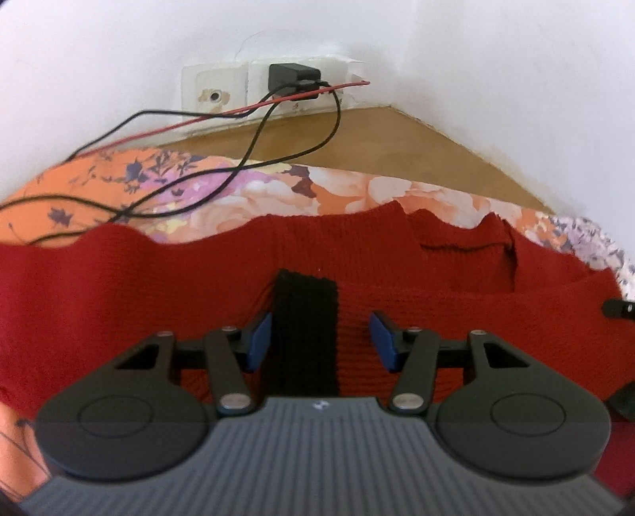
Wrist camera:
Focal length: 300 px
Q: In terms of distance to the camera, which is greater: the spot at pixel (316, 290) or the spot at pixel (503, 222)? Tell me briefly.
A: It's the spot at pixel (503, 222).
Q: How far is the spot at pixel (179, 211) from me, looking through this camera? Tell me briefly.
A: 23.2 cm or so.
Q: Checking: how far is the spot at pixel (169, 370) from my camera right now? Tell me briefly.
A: 7.1 cm from the camera.
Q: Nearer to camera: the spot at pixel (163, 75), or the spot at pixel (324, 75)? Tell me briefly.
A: The nearer one is the spot at pixel (163, 75).
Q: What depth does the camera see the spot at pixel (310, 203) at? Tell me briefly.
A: Depth: 26.1 cm.
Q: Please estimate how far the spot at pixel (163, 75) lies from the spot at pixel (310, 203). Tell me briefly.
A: approx 24.1 cm
